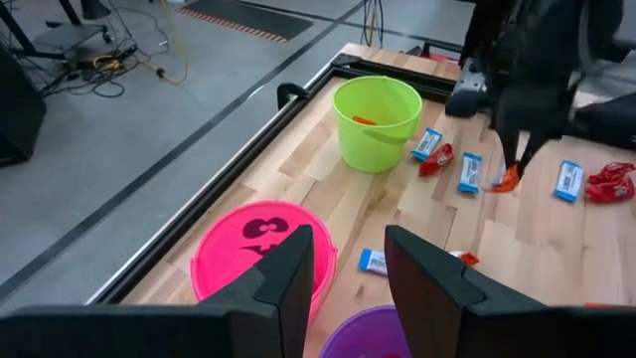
I can touch the pink cup located at (260, 244) with my fingertips by moving 4 inches left, 7 inches down and 11 inches forward.
